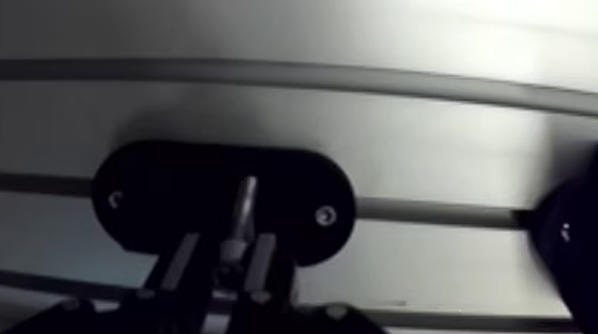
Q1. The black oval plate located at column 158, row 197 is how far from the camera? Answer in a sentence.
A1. The black oval plate located at column 158, row 197 sits about 8.5 inches away.

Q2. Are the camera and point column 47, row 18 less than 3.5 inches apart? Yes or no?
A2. no

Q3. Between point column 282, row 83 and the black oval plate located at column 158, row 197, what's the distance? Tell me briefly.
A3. Best guess: 2.5 inches.

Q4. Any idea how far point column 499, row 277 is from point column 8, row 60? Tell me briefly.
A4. Roughly 8.9 inches.

